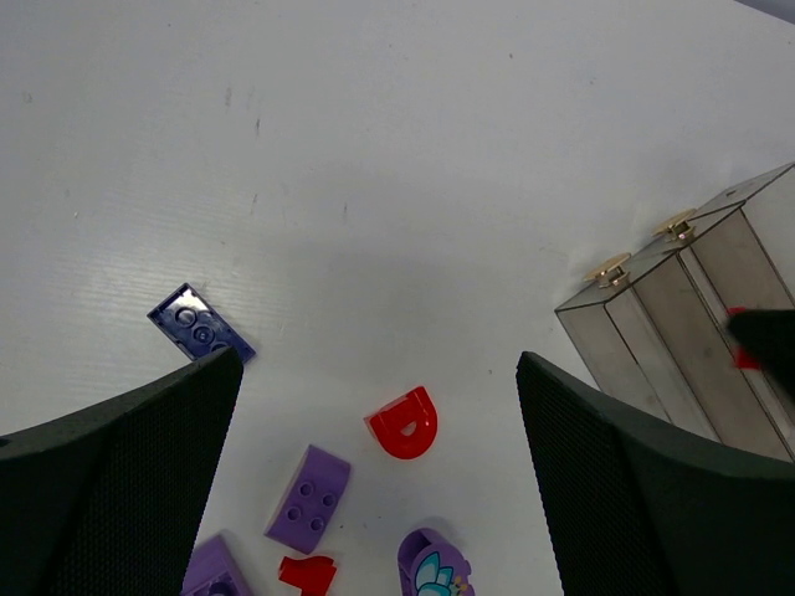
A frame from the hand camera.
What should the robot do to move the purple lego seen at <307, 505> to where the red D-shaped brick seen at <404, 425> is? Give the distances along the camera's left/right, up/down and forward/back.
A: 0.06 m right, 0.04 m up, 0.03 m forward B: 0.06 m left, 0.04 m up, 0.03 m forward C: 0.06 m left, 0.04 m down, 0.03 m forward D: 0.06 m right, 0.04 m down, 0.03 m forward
A: 0.06 m right, 0.04 m up, 0.03 m forward

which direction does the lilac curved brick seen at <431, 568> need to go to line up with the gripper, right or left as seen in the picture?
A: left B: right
A: left

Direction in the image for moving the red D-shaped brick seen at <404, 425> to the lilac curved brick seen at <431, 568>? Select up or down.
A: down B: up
A: down

